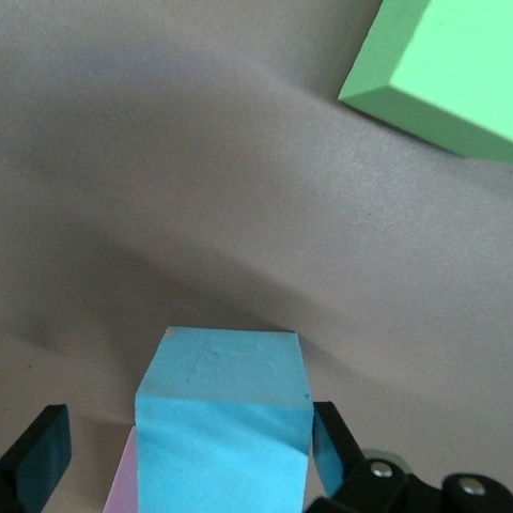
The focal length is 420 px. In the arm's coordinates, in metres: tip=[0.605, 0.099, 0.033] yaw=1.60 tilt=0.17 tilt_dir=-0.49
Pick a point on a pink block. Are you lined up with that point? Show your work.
Pink block: pixel (123, 497)
Spot straight below the gripper: (192, 408)
Offset right in the image ≈ -0.037 m
Offset up in the image ≈ -0.060 m
Image right, in the arm's axes = (cos(yaw), sin(yaw)) = (cos(1.60), sin(1.60)) = (-0.029, 1.000)
Image up, in the arm's axes = (-sin(yaw), cos(yaw)) = (-1.000, -0.029)
Move = offset right × image right + offset up × image up = -0.037 × (-0.029, 1.000) + (-0.060) × (-1.000, -0.029) = (0.061, -0.035) m
Target = tip + move = (0.605, 0.099) + (0.061, -0.035) = (0.666, 0.064) m
Distance to move = √(0.061² + (-0.035)²) = 0.070 m
Lined up (within 0.02 m)? 0.070 ≥ 0.02, so no
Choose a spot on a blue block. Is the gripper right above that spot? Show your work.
Blue block: pixel (224, 412)
Spot straight below the gripper: (192, 408)
Offset right in the image ≈ 0.015 m
Offset up in the image ≈ 0.018 m
Image right, in the arm's axes = (cos(yaw), sin(yaw)) = (cos(1.60), sin(1.60)) = (-0.029, 1.000)
Image up, in the arm's axes = (-sin(yaw), cos(yaw)) = (-1.000, -0.029)
Move = offset right × image right + offset up × image up = 0.015 × (-0.029, 1.000) + 0.018 × (-1.000, -0.029) = (-0.018, 0.014) m
Target = tip + move = (0.605, 0.099) + (-0.018, 0.014) = (0.587, 0.113) m
Distance to move = √((-0.018)² + 0.014²) = 0.023 m
Lined up (within 0.02 m)? 0.023 ≥ 0.02, so no
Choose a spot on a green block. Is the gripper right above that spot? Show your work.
Green block: pixel (460, 74)
Spot straight below the gripper: (192, 408)
Offset right in the image ≈ 0.075 m
Offset up in the image ≈ 0.118 m
Image right, in the arm's axes = (cos(yaw), sin(yaw)) = (cos(1.60), sin(1.60)) = (-0.029, 1.000)
Image up, in the arm's axes = (-sin(yaw), cos(yaw)) = (-1.000, -0.029)
Move = offset right × image right + offset up × image up = 0.075 × (-0.029, 1.000) + 0.118 × (-1.000, -0.029) = (-0.120, 0.072) m
Target = tip + move = (0.605, 0.099) + (-0.120, 0.072) = (0.485, 0.171) m
Distance to move = √((-0.120)² + 0.072²) = 0.140 m
Lined up (within 0.02 m)? 0.140 ≥ 0.02, so no
